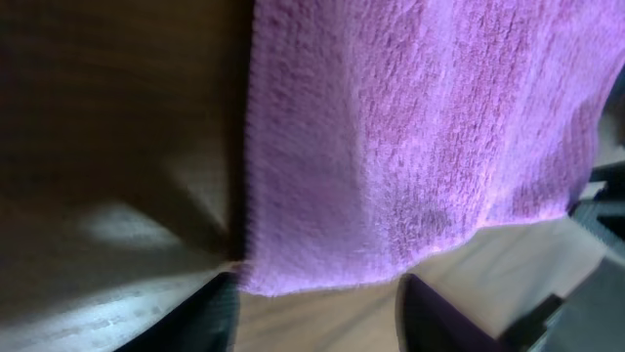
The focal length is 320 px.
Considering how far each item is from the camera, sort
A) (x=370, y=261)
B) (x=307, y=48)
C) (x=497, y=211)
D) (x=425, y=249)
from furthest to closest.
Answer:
(x=497, y=211), (x=425, y=249), (x=370, y=261), (x=307, y=48)

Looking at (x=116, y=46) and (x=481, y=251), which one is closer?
(x=116, y=46)

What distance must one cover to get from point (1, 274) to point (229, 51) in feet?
0.23

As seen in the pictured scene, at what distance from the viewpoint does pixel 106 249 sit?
0.262 ft

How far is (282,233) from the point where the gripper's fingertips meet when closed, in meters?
0.02

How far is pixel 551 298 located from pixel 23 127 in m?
0.67

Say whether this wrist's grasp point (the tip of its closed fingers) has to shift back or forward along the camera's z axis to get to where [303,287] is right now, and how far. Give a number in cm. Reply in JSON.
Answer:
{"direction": "forward", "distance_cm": 3.0}

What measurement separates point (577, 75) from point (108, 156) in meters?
0.26

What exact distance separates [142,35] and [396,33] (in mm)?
75

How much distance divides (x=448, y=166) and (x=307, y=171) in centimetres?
7.8

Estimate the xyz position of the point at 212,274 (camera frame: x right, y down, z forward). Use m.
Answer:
(-0.033, 0.031, 0.102)

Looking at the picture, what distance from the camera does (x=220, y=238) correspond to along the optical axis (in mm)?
98

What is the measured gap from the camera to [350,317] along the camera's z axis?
0.16 meters

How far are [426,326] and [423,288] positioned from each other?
0.037 ft

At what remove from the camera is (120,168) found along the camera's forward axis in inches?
2.92

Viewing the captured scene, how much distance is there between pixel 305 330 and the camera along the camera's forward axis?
0.475 feet

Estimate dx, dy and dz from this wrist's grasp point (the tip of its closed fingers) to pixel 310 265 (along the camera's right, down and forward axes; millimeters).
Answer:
(-1, -1, 24)

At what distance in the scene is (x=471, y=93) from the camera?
0.14 meters

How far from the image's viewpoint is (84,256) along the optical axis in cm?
7.7

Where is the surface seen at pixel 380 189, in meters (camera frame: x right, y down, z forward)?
(0.026, 0.005, 0.126)

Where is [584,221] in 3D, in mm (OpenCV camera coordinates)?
(195, 32, 227)

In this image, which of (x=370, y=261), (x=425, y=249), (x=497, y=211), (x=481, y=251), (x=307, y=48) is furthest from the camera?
(x=481, y=251)

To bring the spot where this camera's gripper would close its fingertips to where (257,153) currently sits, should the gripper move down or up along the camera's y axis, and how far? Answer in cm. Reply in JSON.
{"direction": "up", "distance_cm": 4.1}

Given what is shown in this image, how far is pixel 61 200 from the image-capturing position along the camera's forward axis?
7.0cm

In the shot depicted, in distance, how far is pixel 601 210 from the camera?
219 millimetres

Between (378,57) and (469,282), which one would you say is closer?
(378,57)
